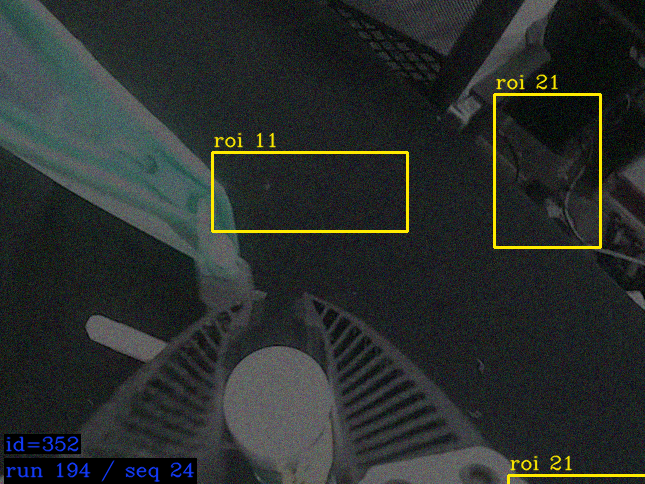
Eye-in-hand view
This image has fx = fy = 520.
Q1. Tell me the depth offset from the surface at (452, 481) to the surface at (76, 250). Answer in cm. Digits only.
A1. 24.1

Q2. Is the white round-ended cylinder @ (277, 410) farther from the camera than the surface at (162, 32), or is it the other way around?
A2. surface at (162, 32)

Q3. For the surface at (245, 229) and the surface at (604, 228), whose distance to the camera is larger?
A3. surface at (604, 228)

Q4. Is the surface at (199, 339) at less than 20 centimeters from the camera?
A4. yes

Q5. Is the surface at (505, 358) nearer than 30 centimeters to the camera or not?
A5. no

